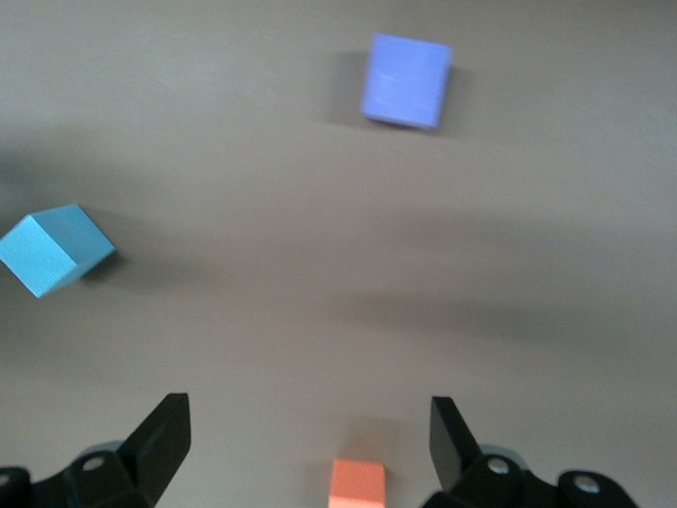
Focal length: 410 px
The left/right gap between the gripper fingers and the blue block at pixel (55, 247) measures 25.5 cm left.
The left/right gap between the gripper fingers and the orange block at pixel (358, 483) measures 3.3 cm right.
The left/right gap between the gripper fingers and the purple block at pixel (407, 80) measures 6.5 cm right.
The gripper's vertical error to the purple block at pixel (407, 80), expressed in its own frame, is 17.9 cm up.
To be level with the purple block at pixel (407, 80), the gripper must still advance 18.1 cm.
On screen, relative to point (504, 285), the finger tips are lower.
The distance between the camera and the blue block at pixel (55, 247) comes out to 38.1 cm.
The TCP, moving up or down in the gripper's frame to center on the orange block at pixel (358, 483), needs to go 23.5 cm down.
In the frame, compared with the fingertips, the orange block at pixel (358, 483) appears lower.
